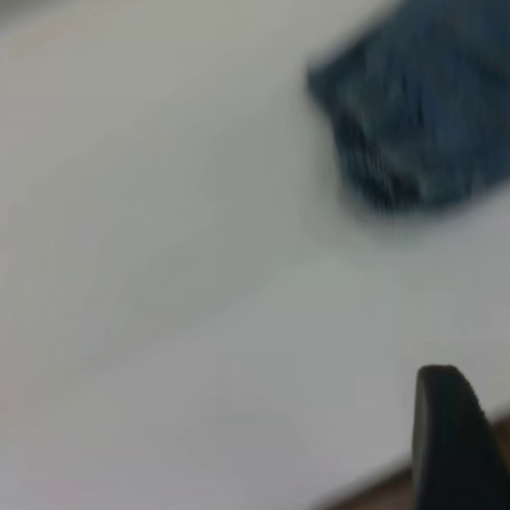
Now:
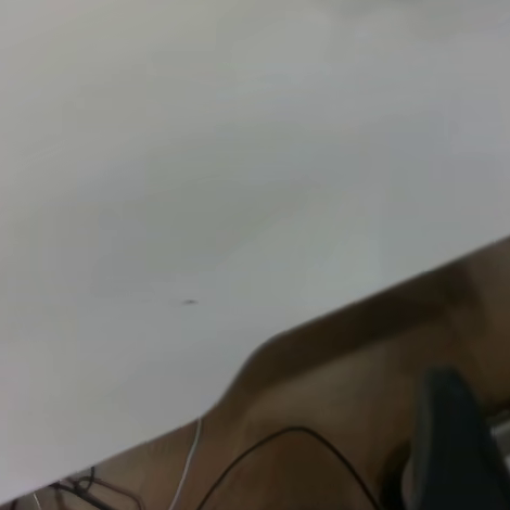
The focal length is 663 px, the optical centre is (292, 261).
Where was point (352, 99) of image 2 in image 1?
[358, 335]
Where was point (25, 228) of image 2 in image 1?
[118, 467]
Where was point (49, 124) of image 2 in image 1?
[131, 380]
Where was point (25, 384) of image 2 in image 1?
out of view
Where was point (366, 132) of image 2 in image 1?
[371, 361]
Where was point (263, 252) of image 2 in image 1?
[302, 468]
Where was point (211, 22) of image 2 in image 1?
[245, 286]
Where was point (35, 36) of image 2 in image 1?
[116, 312]
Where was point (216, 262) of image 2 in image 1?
[267, 480]
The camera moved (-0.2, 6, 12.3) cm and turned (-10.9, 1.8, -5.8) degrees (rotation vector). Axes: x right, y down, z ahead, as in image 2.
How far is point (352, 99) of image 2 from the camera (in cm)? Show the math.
Match in image 1: (358, 335)
Lens distortion: small
Corrected for the turn = (358, 335) rotated by (10.9, -1.8, 5.8) degrees = (335, 214)
Parallax in y = 214 − 99 = 115 px
Pixels from centre = 214 − 261 = -47 px
Depth = (focal length × move down − pixels from centre × move ahead) ÷ parallax = (663 × 6 − (-47) × 12.3) ÷ 115 = (3978 − (-578.1)) ÷ 115 = 4556.1 ÷ 115 = 39.6 cm
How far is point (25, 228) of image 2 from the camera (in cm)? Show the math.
Match in image 1: (118, 467)
Lens distortion: small
Corrected for the turn = (118, 467) rotated by (10.9, -1.8, 5.8) degrees = (89, 317)
Parallax in y = 317 − 228 = 89 px
Pixels from centre = 317 − 261 = 56 px
Depth = (focal length × move down − pixels from centre × move ahead) ÷ parallax = (663 × 6 − 56 × 12.3) ÷ 89 = (3978 − 688.8) ÷ 89 = 3289.2 ÷ 89 = 37.0 cm
